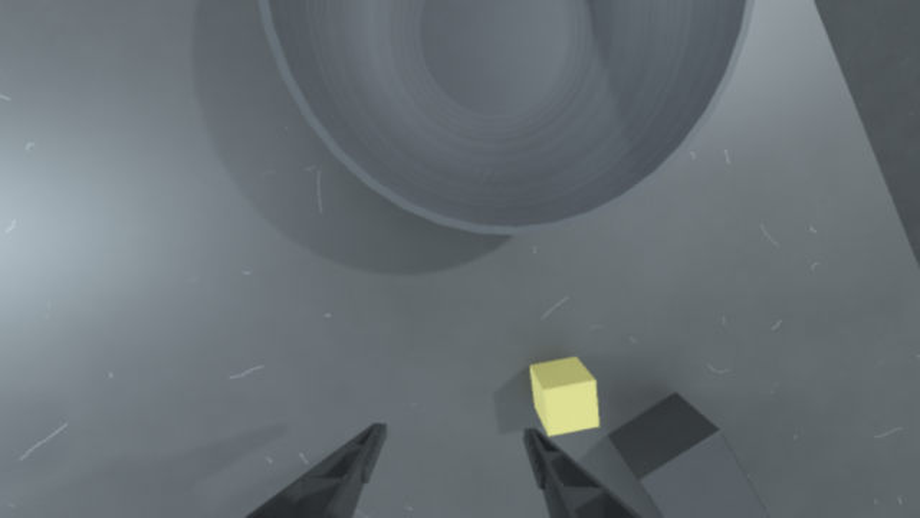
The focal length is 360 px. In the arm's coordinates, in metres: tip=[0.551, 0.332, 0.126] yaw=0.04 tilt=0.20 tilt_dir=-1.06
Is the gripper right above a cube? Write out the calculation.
Cube: pixel (564, 396)
Where the gripper would land: (446, 348)
Offset right in the picture ~ 0.057 m
Offset up in the picture ~ -0.012 m
Picture right, in the arm's axes = (cos(yaw), sin(yaw)) = (cos(0.04), sin(0.04)) = (0.999, 0.040)
Picture up, in the arm's axes = (-sin(yaw), cos(yaw)) = (-0.040, 0.999)
Move = offset right * picture right + offset up * picture up = 0.057 * (0.999, 0.040) + (-0.012) * (-0.040, 0.999) = (0.057, -0.010) m
New position = tip + move = (0.551, 0.332) + (0.057, -0.010) = (0.608, 0.322) m
Distance to move = sqrt(0.057**2 + (-0.010)**2) = 0.058 m
Lined up (within 0.02 m)? 0.058 >= 0.02, so no
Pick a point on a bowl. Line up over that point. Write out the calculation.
Bowl: pixel (506, 98)
Where the gripper would land: (446, 348)
Offset right in the picture ~ 0.025 m
Offset up in the picture ~ 0.126 m
Picture right, in the arm's axes = (cos(yaw), sin(yaw)) = (cos(0.04), sin(0.04)) = (0.999, 0.040)
Picture up, in the arm's axes = (-sin(yaw), cos(yaw)) = (-0.040, 0.999)
Move = offset right * picture right + offset up * picture up = 0.025 * (0.999, 0.040) + 0.126 * (-0.040, 0.999) = (0.020, 0.127) m
New position = tip + move = (0.551, 0.332) + (0.020, 0.127) = (0.571, 0.459) m
Distance to move = sqrt(0.020**2 + 0.127**2) = 0.129 m
Lined up before the move (within 0.02 m)? 0.129 >= 0.02, so no
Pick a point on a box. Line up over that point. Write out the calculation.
Box: pixel (686, 464)
Where the gripper would land: (446, 348)
Offset right in the picture ~ 0.119 m
Offset up in the picture ~ -0.046 m
Picture right, in the arm's axes = (cos(yaw), sin(yaw)) = (cos(0.04), sin(0.04)) = (0.999, 0.040)
Picture up, in the arm's axes = (-sin(yaw), cos(yaw)) = (-0.040, 0.999)
Move = offset right * picture right + offset up * picture up = 0.119 * (0.999, 0.040) + (-0.046) * (-0.040, 0.999) = (0.121, -0.041) m
New position = tip + move = (0.551, 0.332) + (0.121, -0.041) = (0.672, 0.291) m
Distance to move = sqrt(0.121**2 + (-0.041)**2) = 0.128 m
Lined up before the move (within 0.02 m)? 0.128 >= 0.02, so no
